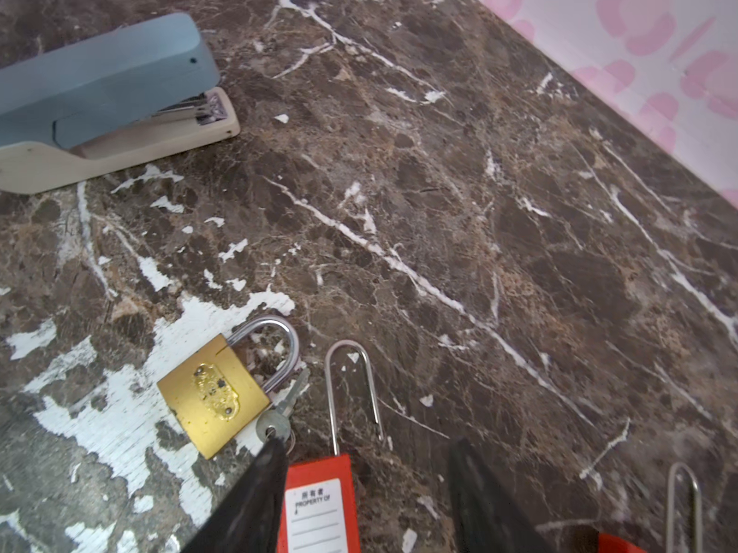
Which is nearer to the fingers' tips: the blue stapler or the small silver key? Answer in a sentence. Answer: From the fingertips, the nearer of the blue stapler and the small silver key is the small silver key.
